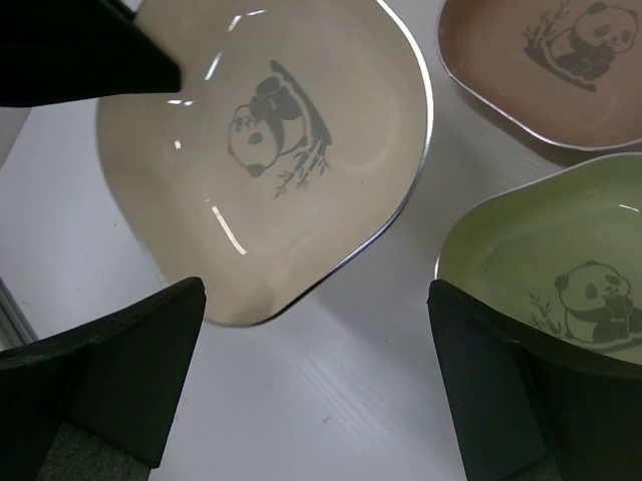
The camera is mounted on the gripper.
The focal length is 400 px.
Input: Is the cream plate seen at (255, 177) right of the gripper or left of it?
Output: left
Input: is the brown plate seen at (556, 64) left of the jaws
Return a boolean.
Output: false
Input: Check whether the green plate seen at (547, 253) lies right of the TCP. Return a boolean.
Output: true
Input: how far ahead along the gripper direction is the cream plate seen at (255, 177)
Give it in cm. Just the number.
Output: 5.9
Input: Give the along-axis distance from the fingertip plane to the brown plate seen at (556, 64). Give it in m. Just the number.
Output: 0.154
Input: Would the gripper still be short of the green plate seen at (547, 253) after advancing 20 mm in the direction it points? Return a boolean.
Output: true
